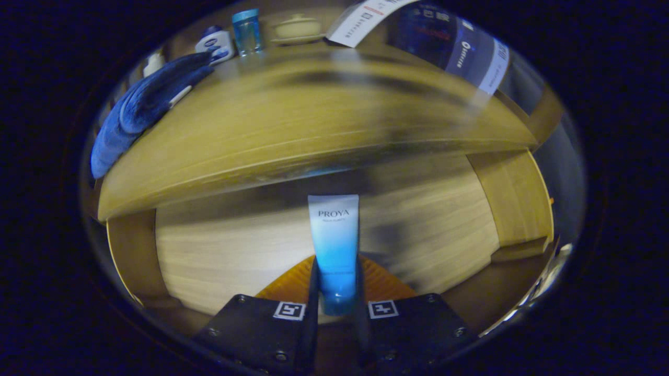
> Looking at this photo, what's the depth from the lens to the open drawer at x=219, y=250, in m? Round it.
Around 0.15 meters
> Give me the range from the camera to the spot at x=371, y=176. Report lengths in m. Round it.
Around 0.18 meters
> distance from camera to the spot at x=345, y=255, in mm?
Around 128 millimeters
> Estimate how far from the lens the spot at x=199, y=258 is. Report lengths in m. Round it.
Around 0.14 meters
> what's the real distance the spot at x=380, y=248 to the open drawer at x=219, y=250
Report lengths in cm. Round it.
Around 17 centimeters
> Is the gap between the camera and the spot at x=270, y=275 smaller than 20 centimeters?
Yes
